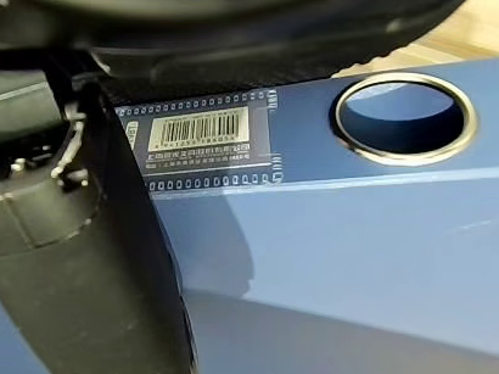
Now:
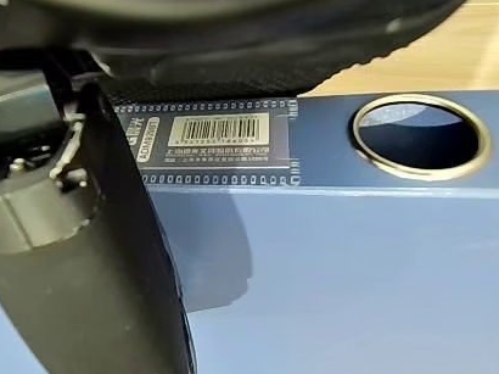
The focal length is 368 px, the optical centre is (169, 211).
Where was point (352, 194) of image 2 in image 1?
moved
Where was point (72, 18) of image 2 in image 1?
on the gripper
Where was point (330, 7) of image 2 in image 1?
on the gripper
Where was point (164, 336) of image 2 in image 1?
on the gripper
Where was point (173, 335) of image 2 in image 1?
on the gripper
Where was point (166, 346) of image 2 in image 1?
on the gripper
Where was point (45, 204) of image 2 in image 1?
moved
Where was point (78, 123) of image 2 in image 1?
on the gripper
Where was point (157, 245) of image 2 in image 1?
on the gripper
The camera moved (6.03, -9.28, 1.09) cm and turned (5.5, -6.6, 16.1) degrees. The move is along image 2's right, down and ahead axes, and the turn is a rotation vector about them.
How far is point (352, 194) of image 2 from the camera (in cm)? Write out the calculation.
Same point in image 1: it moved, so can't triangulate
Estimated depth ≈ 7.9 cm
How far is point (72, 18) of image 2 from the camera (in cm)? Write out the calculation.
Same point in image 1: it moves with the camera, so can't triangulate
Estimated depth ≈ 4.6 cm
